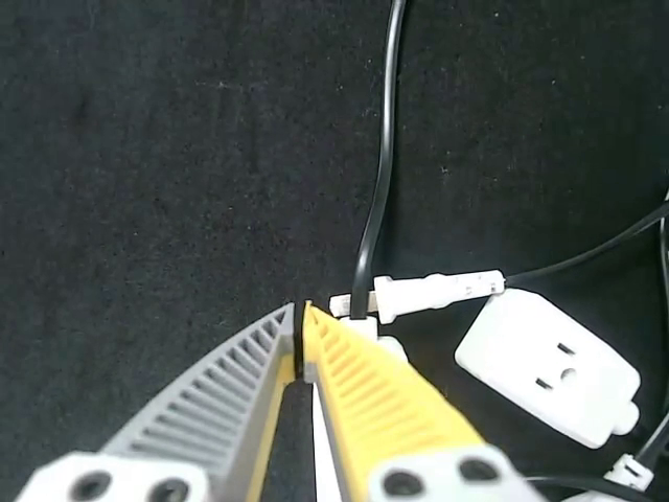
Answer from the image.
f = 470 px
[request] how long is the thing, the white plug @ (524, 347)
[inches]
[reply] ~2.2 inches.
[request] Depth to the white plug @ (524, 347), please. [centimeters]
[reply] ~13.5 centimeters.
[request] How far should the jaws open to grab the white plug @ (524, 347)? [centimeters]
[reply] ~2.9 centimeters.
